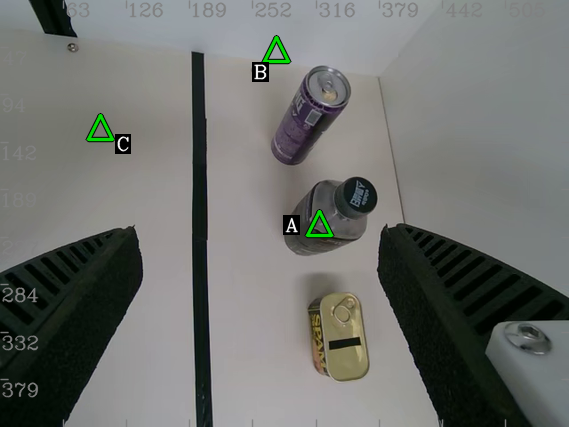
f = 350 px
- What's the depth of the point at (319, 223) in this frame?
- ~36.9 cm.
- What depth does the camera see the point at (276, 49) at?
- ~54.0 cm.
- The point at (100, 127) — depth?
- ~45.4 cm.
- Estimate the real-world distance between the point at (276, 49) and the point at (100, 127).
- ~28.2 cm.
